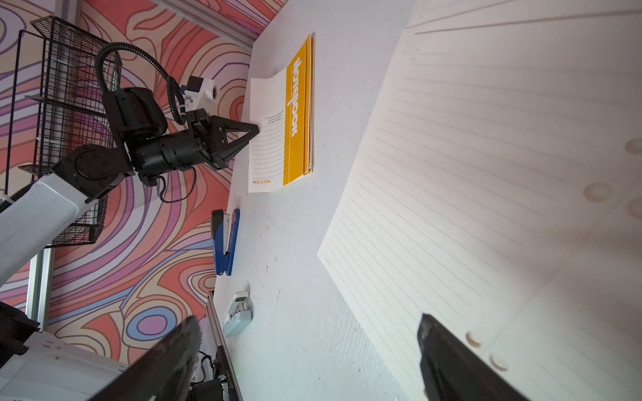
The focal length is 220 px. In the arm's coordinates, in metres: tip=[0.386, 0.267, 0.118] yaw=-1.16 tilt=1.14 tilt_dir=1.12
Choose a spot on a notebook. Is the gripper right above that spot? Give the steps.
Notebook: pixel (485, 230)
Spot straight below the gripper: (434, 310)
Offset right in the image: about 0.038 m
Offset up in the image: about 0.045 m
Image right, in the arm's axes = (cos(yaw), sin(yaw)) = (cos(-1.16), sin(-1.16)) = (0.399, -0.917)
Image up, in the arm's axes = (-sin(yaw), cos(yaw)) = (0.917, 0.399)
Move = offset right * image right + offset up * image up = 0.038 * (0.399, -0.917) + 0.045 * (0.917, 0.399) = (0.056, -0.017) m
Goal = tip + move = (0.386, 0.267) + (0.056, -0.017) = (0.442, 0.250) m
Length of the move = sqrt(0.056^2 + (-0.017)^2) = 0.059 m
Lined up (within 0.02 m)? 0.059 >= 0.02, so no
